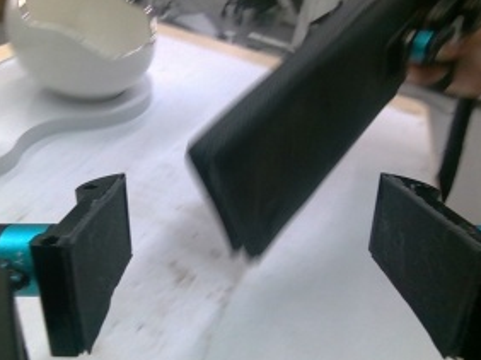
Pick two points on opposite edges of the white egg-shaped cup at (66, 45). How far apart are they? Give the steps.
Actual size ≈ 12.6 cm
Edges: (11, 45), (154, 45)
Size in the image = 154 − 11 = 143 px
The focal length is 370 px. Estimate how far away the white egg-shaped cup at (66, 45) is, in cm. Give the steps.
Distance from the camera = focal length × actual size ÷ size in the image = 370 × 12.6 ÷ 143 = 32.6 cm
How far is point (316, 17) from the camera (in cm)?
253.5
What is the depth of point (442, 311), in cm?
7.7
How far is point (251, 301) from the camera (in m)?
0.24
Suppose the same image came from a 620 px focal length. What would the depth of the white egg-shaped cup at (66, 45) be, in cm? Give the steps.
Distance from the camera = focal length × actual size ÷ size in the image = 620 × 12.6 ÷ 143 = 54.6 cm
